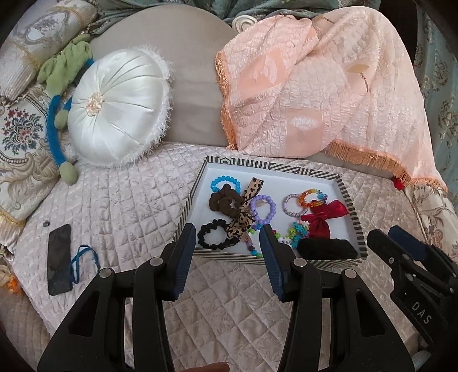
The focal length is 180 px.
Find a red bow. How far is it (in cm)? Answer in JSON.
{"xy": [318, 229], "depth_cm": 28.2}
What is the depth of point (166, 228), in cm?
30.2
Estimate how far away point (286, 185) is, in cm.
38.6
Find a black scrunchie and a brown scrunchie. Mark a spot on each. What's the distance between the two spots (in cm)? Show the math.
Black scrunchie: pixel (205, 229), depth ≈ 28.6 cm
Brown scrunchie: pixel (220, 202), depth ≈ 30.6 cm
Offset across the image ≈ 5.0 cm
Depth offset = 30.6 − 28.6 = 2.0 cm
Straight-line distance = √(offset across the image² + depth offset²) = √(5.0² + 2.0²) = 5.4 cm
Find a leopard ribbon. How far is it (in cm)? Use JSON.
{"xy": [244, 220], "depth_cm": 26.3}
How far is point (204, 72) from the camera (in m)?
0.421
